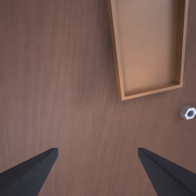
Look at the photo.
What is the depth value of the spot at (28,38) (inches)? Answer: Approx. 4.8 inches
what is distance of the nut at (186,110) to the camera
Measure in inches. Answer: Approx. 6.8 inches
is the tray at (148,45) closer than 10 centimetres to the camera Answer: Nope
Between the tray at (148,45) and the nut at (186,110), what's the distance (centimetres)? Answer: Approx. 12.2 centimetres
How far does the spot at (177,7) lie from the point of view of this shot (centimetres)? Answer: Approx. 13.2 centimetres
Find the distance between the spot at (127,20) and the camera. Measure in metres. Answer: Approx. 0.128 metres
